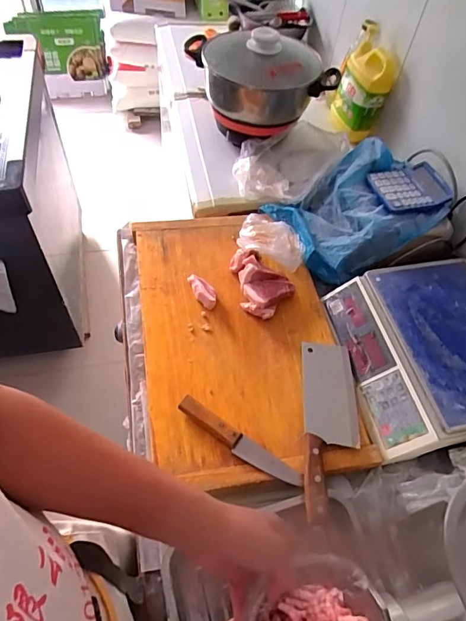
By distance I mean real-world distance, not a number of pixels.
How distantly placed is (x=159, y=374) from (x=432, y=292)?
54.6 cm

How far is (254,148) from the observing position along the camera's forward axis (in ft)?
3.677

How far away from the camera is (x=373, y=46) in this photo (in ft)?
3.882

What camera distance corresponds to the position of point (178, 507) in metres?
0.423

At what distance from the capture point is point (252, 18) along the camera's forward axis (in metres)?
1.608

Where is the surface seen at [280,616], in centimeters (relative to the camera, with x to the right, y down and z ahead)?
(5.1, 33.2, 45.7)

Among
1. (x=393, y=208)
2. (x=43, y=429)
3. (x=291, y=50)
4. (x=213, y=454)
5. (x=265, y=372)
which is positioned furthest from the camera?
(x=291, y=50)

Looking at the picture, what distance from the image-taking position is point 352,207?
36.40 inches

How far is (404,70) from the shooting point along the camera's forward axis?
1106mm

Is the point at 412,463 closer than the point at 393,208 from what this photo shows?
Yes

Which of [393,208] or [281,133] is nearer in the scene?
[393,208]

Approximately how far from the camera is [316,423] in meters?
0.704

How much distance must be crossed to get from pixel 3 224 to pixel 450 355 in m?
1.090

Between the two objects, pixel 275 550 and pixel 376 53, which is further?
pixel 376 53

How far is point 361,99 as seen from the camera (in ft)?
3.883

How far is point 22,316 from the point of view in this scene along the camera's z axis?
4.350ft

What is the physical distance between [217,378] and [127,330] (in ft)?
0.691

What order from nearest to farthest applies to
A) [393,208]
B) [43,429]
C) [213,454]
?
1. [43,429]
2. [213,454]
3. [393,208]

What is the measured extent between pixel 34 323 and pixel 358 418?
3.567 feet

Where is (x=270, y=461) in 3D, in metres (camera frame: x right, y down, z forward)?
(0.058, 0.238, 0.662)

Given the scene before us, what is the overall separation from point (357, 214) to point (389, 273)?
157mm

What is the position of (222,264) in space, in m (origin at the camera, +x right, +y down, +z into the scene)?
(-0.024, -0.101, 0.924)

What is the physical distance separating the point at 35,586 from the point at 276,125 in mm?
1100
